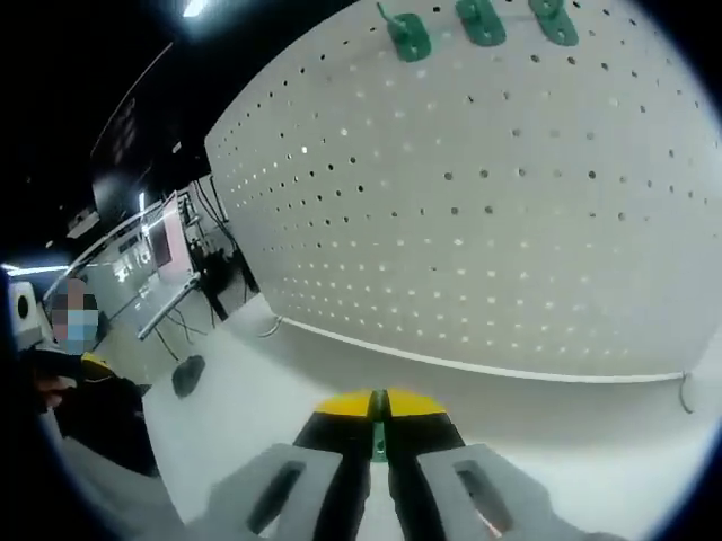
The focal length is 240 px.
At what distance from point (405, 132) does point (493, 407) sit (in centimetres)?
25.5

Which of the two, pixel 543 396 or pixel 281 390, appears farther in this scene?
pixel 281 390

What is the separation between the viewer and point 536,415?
16.2 centimetres

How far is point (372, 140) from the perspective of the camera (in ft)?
0.527

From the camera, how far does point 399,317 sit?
25.3 cm

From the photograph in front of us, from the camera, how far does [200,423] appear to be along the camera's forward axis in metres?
0.233

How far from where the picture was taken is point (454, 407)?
206mm

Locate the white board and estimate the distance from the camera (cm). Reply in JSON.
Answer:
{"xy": [474, 224], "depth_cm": 15.9}

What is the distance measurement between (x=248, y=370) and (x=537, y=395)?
40.0cm

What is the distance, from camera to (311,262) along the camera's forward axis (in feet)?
0.919

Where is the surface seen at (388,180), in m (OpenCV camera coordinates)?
(0.010, -0.075, 0.175)

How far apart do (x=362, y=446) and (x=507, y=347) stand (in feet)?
0.627

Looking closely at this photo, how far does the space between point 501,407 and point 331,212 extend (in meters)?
0.257

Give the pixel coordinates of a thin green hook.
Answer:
(380,442)

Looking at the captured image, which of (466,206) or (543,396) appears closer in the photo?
(466,206)

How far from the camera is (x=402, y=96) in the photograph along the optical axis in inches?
5.12

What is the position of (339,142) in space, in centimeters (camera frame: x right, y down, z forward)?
(-3.0, -11.2, 17.5)

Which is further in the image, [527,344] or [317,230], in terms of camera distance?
[317,230]

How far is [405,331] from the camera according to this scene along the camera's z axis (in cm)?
26.1
